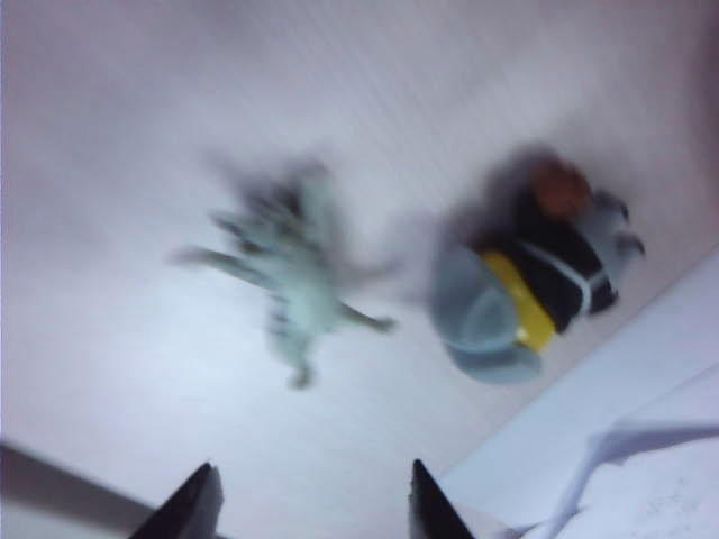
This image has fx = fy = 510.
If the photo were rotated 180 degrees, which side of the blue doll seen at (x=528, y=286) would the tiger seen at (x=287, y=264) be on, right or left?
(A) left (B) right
B

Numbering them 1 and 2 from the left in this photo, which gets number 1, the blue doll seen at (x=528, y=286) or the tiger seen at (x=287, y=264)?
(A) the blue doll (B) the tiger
B

